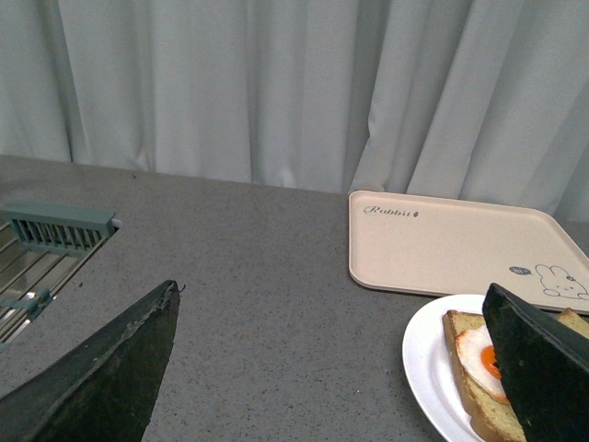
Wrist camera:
So which is further, the spot at pixel x=444, y=344 or the spot at pixel x=571, y=75? Answer in a sentence.

The spot at pixel x=571, y=75 sits farther back.

What is the depth value of the spot at pixel x=325, y=332? Answer in a sentence.

That's 43.2 centimeters.

Measure the spot at pixel x=325, y=332 to the spot at pixel x=202, y=395, straight line. Tell me briefly.

Around 15.3 centimeters, point to point.

Distance from the spot at pixel x=25, y=37 to the spot at pixel x=571, y=75? Tell me briefly.

roughly 89.7 centimeters

What depth does the camera see the spot at pixel x=564, y=288 at? Tell me briefly.

Around 52.5 centimeters.

Judging by depth only, is the spot at pixel x=202, y=395 nearer to the viewer than the spot at pixel x=25, y=37?

Yes

Looking at this photo, what's the depth of the spot at pixel x=337, y=411? Tell me briefly.

35.3 centimeters or so.

From the spot at pixel x=337, y=411, how far is the spot at pixel x=444, y=344? Tell me briefly.

Straight line: 14.4 centimeters.

